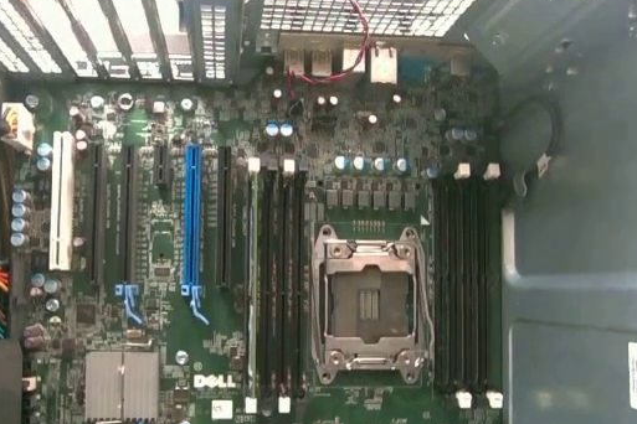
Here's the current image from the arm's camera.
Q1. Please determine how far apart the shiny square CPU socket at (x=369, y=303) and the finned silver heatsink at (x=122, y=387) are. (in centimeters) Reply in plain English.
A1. The real-world distance between the shiny square CPU socket at (x=369, y=303) and the finned silver heatsink at (x=122, y=387) is approximately 16.6 cm.

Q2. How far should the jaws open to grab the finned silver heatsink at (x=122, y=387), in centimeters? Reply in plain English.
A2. For the finned silver heatsink at (x=122, y=387), the width is 4.4 cm.

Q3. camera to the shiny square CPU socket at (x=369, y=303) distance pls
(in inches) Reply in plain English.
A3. The distance from the camera to the shiny square CPU socket at (x=369, y=303) is 12.6 in.

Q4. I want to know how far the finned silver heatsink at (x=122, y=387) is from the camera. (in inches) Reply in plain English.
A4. The estimated depth of the finned silver heatsink at (x=122, y=387) from the camera is 11.9 in.

